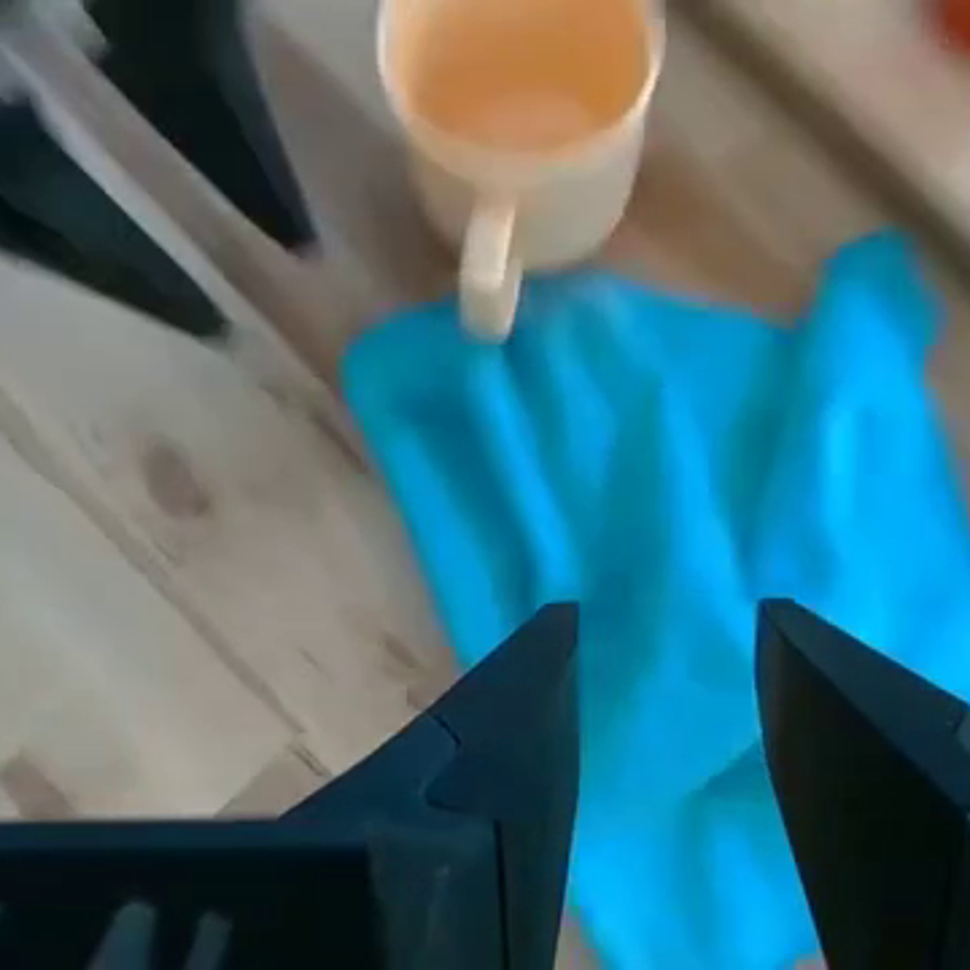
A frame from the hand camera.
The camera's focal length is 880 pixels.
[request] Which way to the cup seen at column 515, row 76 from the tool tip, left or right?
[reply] Left.
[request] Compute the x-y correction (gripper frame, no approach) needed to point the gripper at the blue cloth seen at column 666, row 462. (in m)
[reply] 0.02 metres right and 0.05 metres down.
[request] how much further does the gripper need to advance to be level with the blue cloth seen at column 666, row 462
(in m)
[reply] Approximately 0.21 metres.
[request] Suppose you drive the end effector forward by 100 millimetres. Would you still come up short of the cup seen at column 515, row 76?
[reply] Yes.
